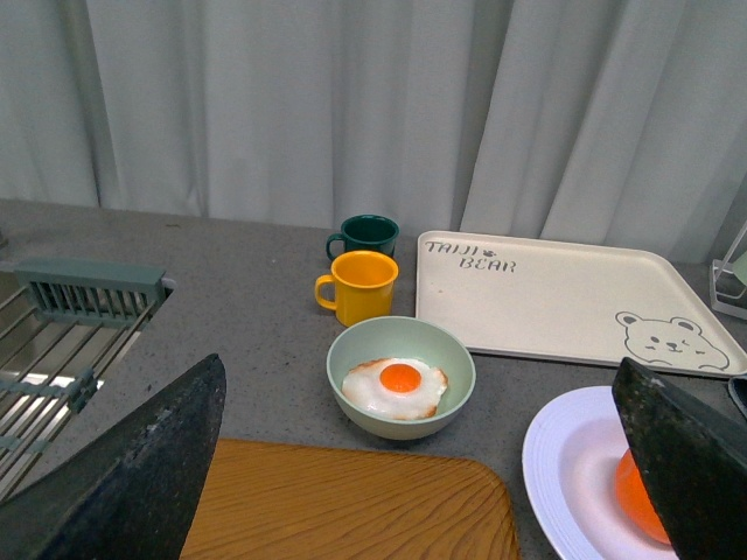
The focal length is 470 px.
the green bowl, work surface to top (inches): 2.2
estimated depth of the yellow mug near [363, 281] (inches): 22.1
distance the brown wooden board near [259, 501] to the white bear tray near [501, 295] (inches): 15.8
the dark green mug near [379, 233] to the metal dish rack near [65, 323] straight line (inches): 17.6
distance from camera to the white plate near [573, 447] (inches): 15.9
